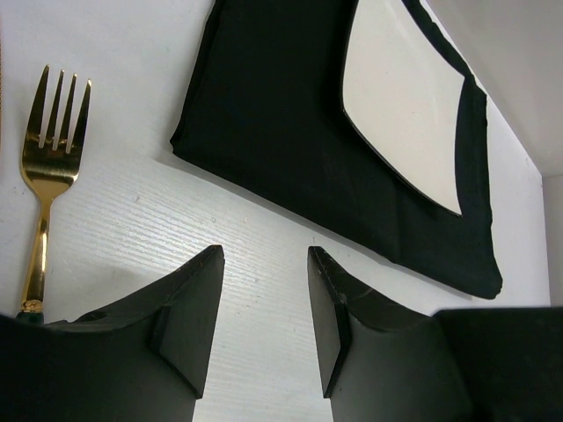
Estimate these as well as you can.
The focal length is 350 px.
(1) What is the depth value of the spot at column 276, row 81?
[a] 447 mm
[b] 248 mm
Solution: b
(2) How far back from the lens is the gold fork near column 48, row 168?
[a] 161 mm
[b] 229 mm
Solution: a
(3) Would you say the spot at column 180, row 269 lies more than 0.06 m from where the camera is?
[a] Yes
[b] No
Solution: a
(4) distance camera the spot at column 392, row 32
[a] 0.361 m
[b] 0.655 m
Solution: a
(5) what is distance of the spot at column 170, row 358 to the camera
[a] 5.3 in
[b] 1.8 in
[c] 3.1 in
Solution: c
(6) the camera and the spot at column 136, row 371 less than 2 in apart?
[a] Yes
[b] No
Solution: b
